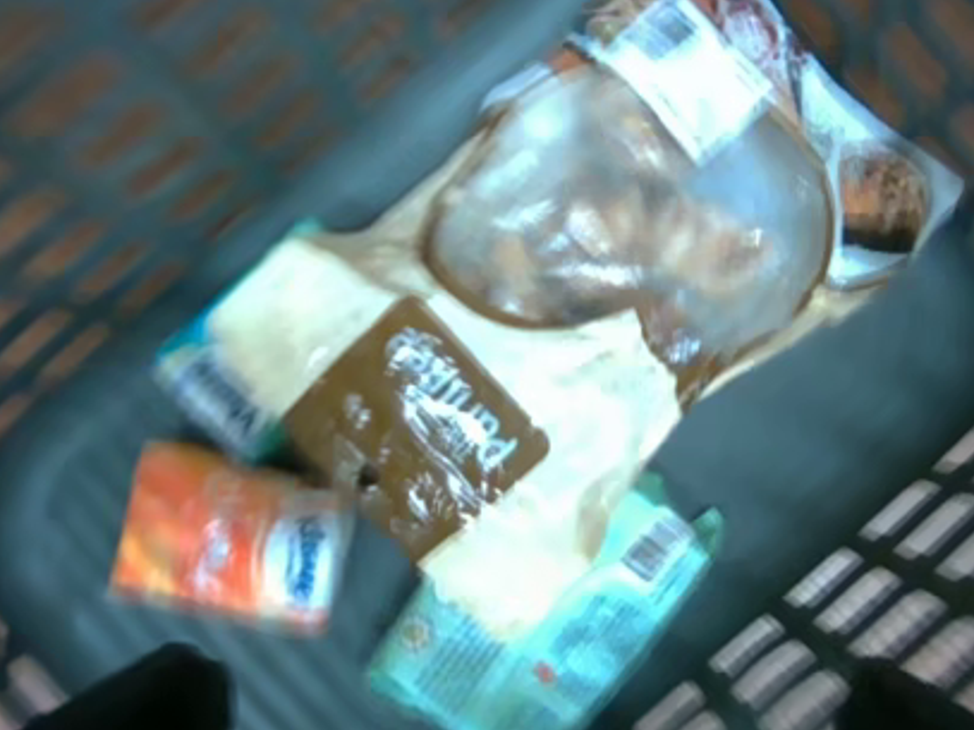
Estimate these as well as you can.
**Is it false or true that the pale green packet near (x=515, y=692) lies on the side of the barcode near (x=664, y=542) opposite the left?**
false

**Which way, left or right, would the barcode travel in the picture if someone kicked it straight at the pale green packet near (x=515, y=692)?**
left

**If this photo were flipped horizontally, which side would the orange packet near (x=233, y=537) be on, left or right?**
right

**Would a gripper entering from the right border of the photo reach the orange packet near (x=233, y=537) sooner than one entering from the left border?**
no

